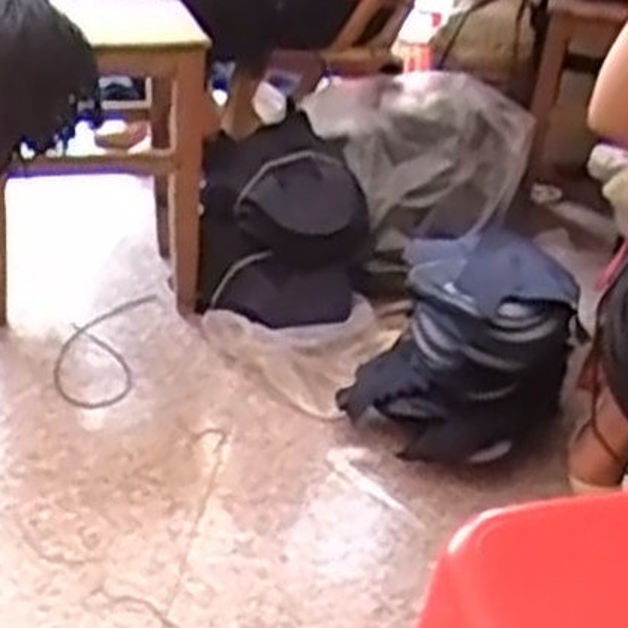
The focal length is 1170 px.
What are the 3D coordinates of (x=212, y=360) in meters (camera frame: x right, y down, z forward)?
(-0.147, 0.067, 1.680)

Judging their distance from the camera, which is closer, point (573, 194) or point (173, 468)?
point (173, 468)

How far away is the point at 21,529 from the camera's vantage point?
130.9cm

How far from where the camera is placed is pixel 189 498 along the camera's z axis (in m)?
1.39

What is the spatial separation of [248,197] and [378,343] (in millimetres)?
330

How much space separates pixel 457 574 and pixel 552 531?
8.8 cm

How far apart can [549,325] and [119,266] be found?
802mm

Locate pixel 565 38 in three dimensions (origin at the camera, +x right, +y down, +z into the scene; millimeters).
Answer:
(464, -507, 2195)

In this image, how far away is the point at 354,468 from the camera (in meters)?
1.46

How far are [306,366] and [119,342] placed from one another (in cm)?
28.5

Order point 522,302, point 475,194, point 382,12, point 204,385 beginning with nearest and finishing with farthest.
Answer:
point 522,302, point 204,385, point 475,194, point 382,12

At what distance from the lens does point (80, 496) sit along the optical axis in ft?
4.47

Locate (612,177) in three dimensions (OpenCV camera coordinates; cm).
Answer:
(42.7, -19.5, 169.8)

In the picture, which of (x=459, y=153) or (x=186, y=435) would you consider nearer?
(x=186, y=435)

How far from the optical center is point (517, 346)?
1393mm

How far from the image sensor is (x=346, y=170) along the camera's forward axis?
1.90 meters

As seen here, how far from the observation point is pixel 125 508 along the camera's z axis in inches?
53.53

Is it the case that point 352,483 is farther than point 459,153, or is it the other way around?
point 459,153

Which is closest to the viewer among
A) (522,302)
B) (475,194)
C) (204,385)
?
(522,302)

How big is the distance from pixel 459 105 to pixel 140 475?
88.5 cm

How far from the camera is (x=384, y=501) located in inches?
55.23

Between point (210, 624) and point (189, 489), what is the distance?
0.23 m

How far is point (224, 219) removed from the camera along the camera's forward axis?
179.7cm
